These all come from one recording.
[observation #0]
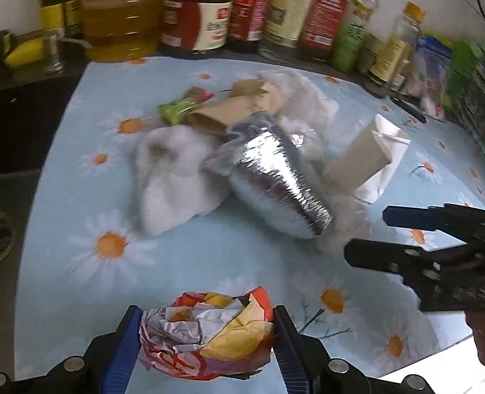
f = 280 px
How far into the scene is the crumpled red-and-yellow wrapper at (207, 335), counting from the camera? Approximately 85 mm.
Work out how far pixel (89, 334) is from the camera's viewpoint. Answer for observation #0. Approximately 143 mm.
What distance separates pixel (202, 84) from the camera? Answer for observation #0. Approximately 331 mm.
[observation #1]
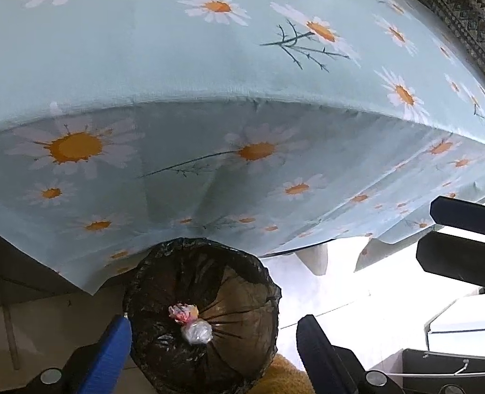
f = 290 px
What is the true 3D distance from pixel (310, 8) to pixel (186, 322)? Approximately 495 mm.
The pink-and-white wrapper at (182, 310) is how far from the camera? Approximately 477 mm.
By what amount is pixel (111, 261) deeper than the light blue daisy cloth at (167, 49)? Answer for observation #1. Approximately 246 mm.
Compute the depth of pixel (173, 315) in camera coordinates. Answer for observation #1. Approximately 467 mm.
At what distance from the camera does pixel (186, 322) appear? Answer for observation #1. Approximately 476 mm.
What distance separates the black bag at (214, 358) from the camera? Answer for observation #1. Approximately 448 mm.
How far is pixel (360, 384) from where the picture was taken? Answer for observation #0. Approximately 59 mm.
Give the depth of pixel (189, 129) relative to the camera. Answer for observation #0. Approximately 213 mm.
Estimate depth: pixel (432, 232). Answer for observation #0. Approximately 275 mm.
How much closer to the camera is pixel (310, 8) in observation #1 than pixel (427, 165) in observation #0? 168 mm.
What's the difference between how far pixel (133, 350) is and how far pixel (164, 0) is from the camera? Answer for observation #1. Approximately 193 mm.
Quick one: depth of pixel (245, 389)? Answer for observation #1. Approximately 359 mm.
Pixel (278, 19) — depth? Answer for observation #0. Approximately 359 mm.
